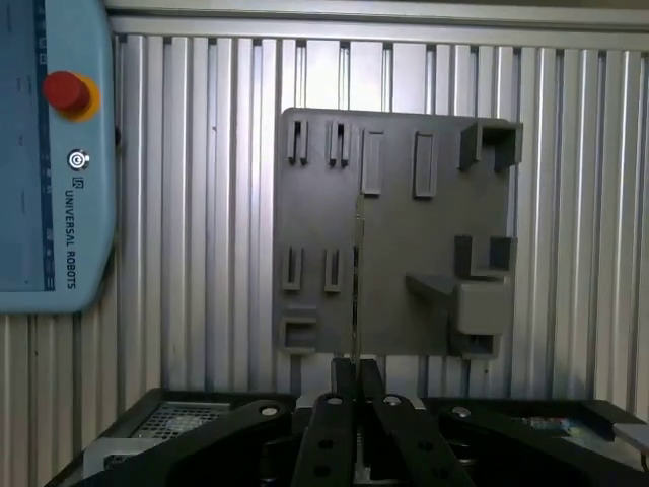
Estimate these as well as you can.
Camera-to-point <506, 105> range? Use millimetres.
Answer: 365
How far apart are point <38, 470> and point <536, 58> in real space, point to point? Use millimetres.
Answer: 593
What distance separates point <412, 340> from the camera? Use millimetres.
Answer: 362
